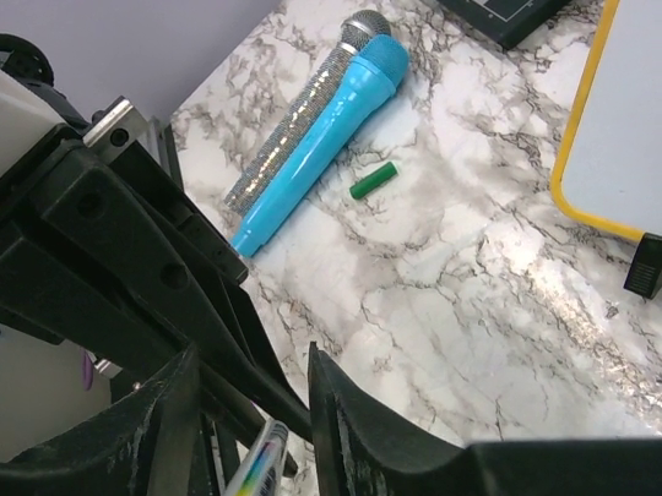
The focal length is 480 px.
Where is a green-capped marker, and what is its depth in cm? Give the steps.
Pixel: (385, 172)
Edges: (351, 195), (394, 167)
Apparent span = √((394 - 351)² + (195 - 167)²) = 51 px
Real span ≈ 4.2 cm
Distance from the camera = focal length × real span / apparent span = 480 × 4.2 / 51 = 39.5 cm
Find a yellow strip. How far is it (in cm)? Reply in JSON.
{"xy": [579, 98], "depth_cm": 24.6}
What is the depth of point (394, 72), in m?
0.42
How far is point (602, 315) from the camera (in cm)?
26.4
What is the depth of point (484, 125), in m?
0.36
